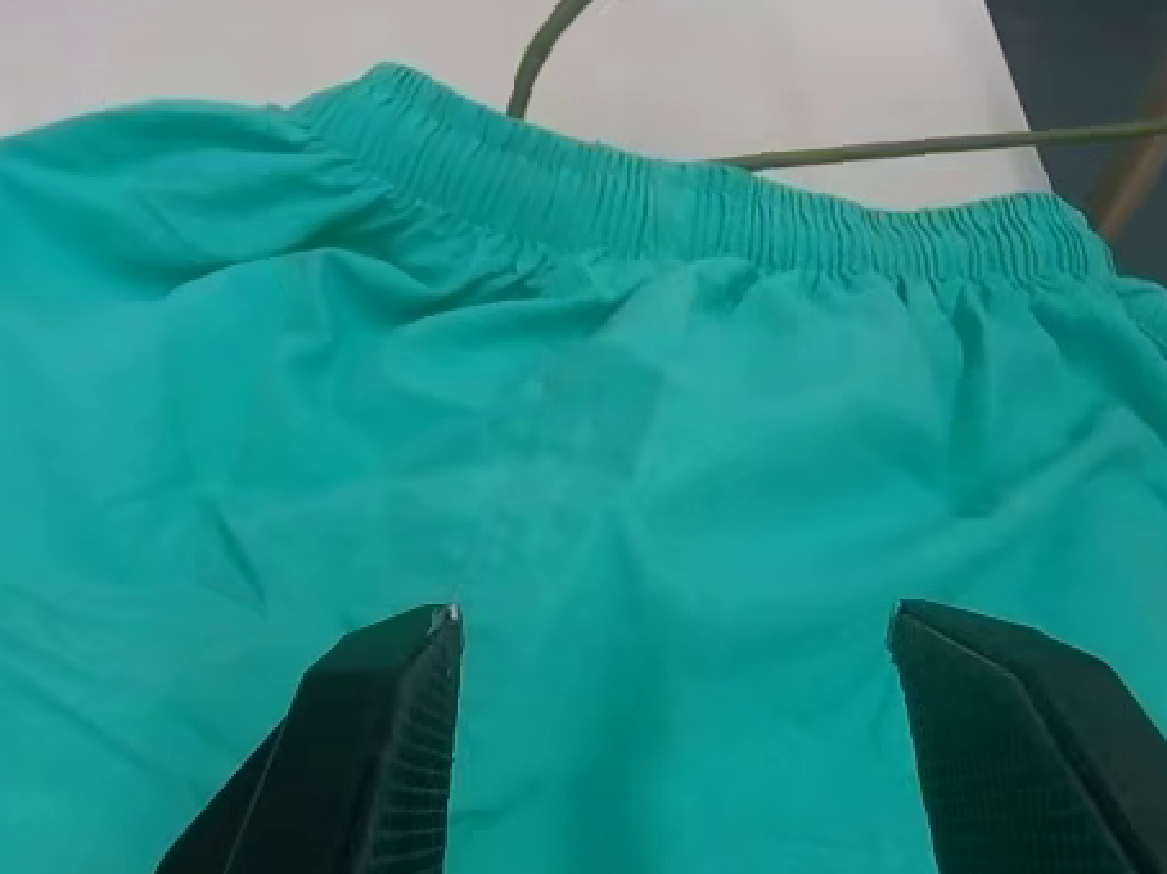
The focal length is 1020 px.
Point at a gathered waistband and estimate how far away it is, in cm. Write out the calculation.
Position in the image: (507, 176)
Edges: (310, 124), (1066, 274)
Apparent span = sqrt((1066 - 310)**2 + (274 - 124)**2) = 771 px
Actual span ~ 19.4 cm
Depth = focal length * actual span / apparent span = 1020 * 19.4 / 771 = 25.7 cm
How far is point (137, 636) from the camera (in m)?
0.176
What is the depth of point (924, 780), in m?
0.098
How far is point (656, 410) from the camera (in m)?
0.209
